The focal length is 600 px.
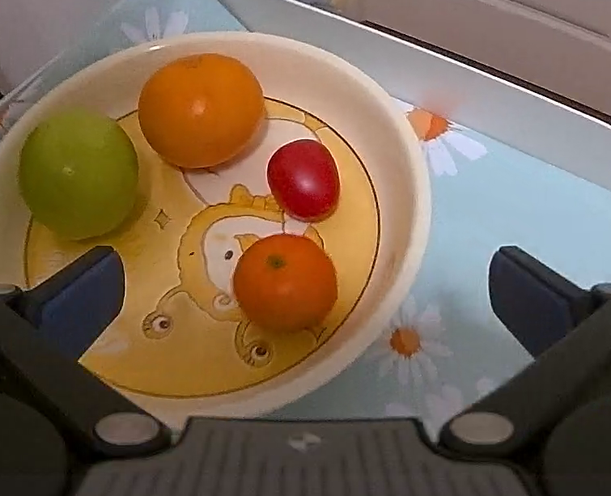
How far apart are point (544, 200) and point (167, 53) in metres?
0.203

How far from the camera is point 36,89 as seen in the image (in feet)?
0.906

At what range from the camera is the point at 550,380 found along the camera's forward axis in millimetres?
71

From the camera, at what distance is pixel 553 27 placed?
115.0 cm

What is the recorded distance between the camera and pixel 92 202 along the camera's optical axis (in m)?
0.239

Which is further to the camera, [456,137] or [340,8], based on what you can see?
[340,8]

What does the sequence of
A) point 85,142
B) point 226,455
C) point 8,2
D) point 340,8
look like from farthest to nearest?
point 340,8 > point 8,2 > point 85,142 > point 226,455

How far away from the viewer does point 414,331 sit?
243 mm

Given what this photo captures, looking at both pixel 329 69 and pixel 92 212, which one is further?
pixel 329 69

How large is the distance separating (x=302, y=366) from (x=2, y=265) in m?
0.137

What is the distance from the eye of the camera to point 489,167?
10.95 inches

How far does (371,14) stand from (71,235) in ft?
4.438

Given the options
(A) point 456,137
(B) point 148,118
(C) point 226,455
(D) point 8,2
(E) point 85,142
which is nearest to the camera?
(C) point 226,455

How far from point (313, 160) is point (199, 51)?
9.8 cm

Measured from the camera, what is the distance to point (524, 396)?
6.8cm

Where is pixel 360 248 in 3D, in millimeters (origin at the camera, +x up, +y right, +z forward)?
(-1, 23, 255)

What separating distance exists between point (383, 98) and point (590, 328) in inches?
7.77

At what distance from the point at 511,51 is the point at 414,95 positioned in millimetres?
1126

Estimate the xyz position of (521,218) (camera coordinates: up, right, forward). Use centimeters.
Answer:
(1.1, 9.8, 26.4)

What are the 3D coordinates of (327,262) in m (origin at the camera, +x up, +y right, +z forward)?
(-0.006, 0.008, 0.229)

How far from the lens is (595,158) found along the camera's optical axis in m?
0.255

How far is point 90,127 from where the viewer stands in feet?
0.788

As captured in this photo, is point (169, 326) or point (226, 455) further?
point (169, 326)
